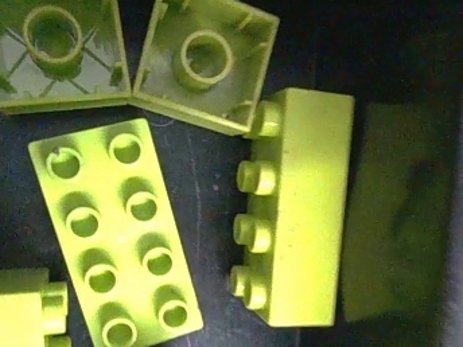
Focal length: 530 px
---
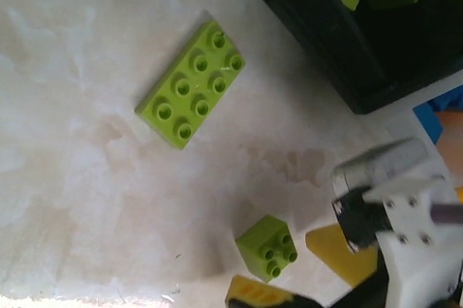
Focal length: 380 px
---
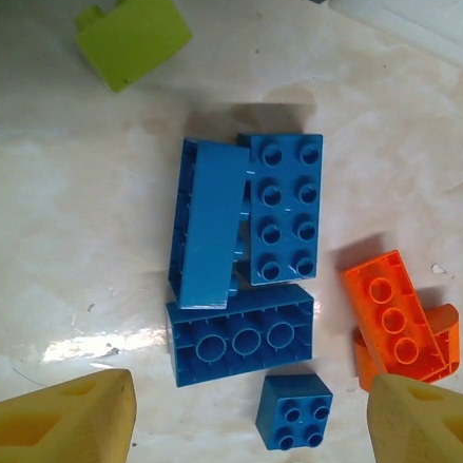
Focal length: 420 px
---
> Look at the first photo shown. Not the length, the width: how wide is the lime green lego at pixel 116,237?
Somewhere near 31 mm.
